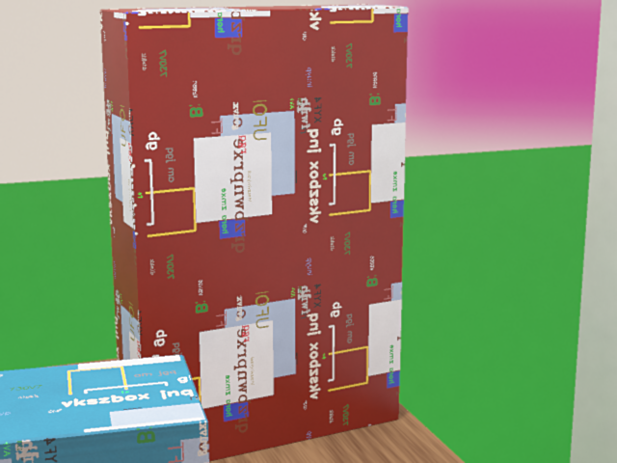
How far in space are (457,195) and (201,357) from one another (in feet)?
13.188

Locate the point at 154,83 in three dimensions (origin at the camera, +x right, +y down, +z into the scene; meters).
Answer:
(-0.088, -0.084, 0.584)

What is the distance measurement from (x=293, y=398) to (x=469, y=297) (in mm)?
2534

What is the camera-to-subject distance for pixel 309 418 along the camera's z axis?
2.240ft

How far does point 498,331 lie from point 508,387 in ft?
1.306

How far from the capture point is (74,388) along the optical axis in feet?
1.241

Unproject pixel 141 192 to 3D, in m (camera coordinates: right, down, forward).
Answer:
(-0.097, -0.023, 0.595)

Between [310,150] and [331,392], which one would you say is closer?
[310,150]

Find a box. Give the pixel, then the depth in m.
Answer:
(261, 209), 0.632 m

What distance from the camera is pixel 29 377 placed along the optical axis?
15.29 inches

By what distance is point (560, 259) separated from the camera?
3.562 metres

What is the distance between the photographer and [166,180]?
60.0 cm

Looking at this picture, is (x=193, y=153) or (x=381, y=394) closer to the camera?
(x=193, y=153)

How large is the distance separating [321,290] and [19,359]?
2151 mm

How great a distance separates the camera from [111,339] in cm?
280.3

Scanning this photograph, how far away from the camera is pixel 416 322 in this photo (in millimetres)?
2931

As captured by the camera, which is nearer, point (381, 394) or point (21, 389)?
point (21, 389)

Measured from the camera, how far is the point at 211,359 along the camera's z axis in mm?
640
